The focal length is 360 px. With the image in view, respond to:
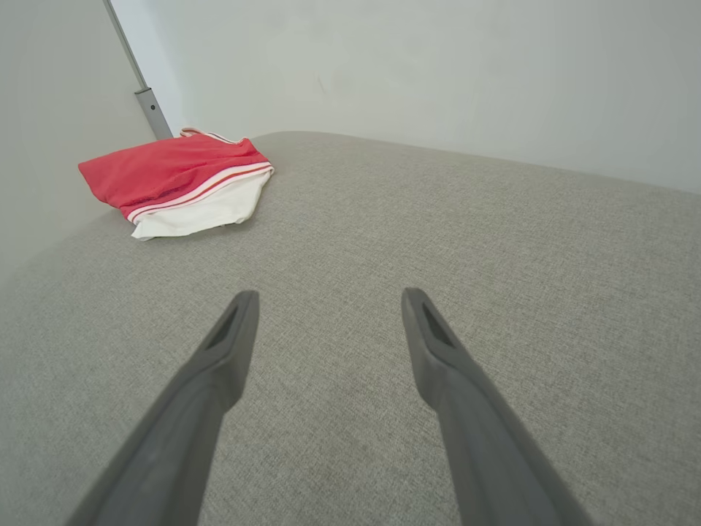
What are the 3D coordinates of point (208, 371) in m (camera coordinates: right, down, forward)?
(-0.031, 0.024, 0.076)

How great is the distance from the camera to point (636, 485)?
0.407 feet

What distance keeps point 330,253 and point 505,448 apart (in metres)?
0.214

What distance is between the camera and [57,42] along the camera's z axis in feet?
2.656

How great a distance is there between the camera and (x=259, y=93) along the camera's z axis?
2.687 ft

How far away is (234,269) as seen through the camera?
0.277m

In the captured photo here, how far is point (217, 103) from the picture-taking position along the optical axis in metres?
0.942

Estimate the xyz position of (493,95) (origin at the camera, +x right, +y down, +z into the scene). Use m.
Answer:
(0.196, -0.230, 0.508)

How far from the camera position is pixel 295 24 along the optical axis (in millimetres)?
661

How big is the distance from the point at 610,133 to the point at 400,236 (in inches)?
14.02

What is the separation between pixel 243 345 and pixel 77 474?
0.187 m

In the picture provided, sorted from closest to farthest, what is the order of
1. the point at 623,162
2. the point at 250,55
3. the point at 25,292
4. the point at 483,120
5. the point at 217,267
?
the point at 217,267 < the point at 25,292 < the point at 623,162 < the point at 483,120 < the point at 250,55

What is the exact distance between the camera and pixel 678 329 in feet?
0.557

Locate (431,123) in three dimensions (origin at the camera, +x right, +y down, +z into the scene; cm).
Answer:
(13.0, -22.2, 58.7)

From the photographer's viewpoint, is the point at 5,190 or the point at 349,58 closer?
the point at 349,58

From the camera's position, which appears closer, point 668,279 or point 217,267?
point 668,279

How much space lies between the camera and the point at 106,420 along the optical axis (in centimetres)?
20.5

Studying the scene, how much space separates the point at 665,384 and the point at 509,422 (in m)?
0.139

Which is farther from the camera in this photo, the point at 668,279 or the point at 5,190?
the point at 5,190

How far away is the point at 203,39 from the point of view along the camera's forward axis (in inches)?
33.30

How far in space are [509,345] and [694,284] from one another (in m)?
0.111

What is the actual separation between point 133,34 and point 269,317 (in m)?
1.062

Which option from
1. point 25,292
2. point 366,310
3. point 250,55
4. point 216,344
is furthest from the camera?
point 250,55
